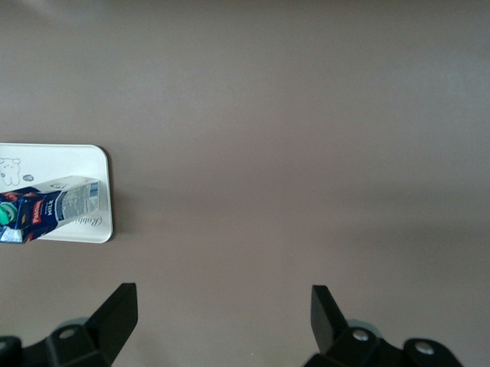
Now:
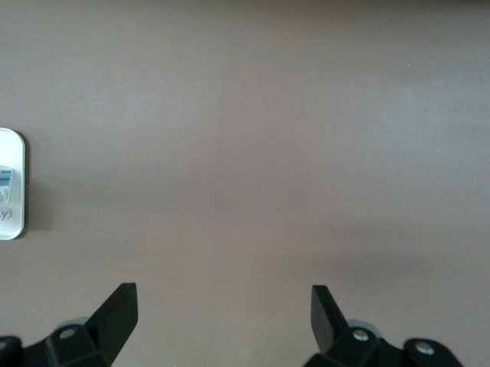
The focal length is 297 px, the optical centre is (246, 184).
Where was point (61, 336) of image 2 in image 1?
on the gripper
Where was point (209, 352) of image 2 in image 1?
[286, 341]
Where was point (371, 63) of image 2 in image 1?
[446, 40]
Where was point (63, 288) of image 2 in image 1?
[150, 284]
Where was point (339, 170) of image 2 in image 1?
[412, 159]
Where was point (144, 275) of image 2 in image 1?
[221, 271]
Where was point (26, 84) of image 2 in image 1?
[103, 102]
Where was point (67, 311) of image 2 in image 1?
[155, 304]
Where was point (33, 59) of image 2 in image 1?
[107, 78]
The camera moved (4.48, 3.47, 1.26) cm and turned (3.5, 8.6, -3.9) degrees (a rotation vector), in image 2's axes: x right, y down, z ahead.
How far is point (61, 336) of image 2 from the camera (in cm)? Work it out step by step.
Same point in image 1: it moves with the camera, so can't triangulate
Depth ≈ 10.3 cm
